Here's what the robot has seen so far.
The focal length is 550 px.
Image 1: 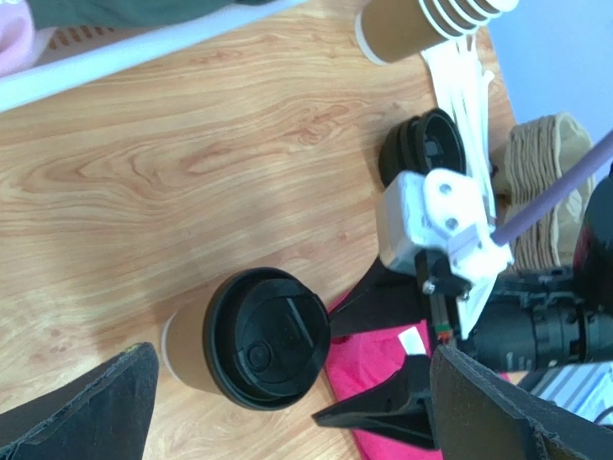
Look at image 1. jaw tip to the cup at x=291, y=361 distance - 18.5 cm
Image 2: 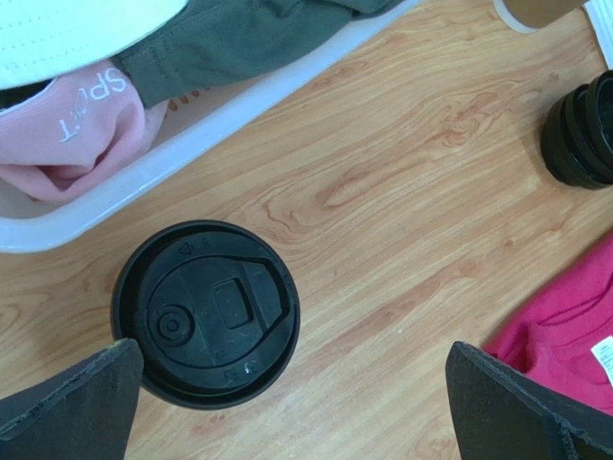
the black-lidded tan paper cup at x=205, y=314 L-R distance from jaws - 4.0 cm to the left
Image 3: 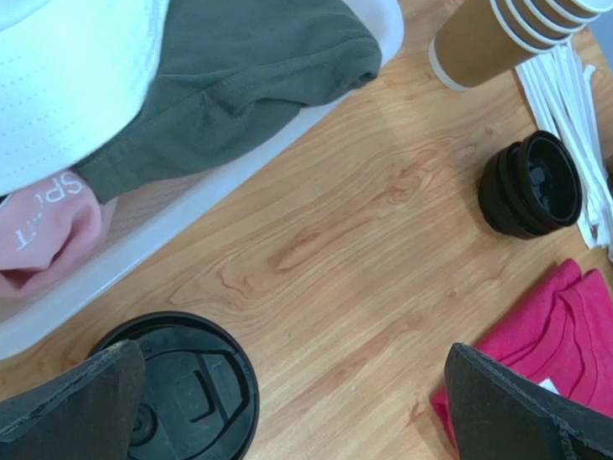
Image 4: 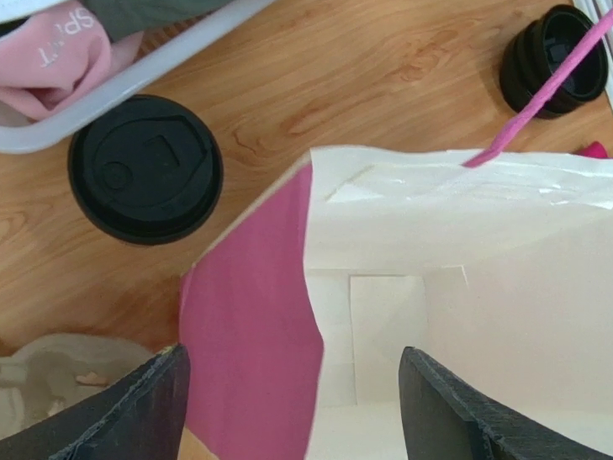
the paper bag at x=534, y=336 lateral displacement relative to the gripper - 14.0 cm to the right
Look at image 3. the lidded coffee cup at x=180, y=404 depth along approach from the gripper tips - 3.9 cm
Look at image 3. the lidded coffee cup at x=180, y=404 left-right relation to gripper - left
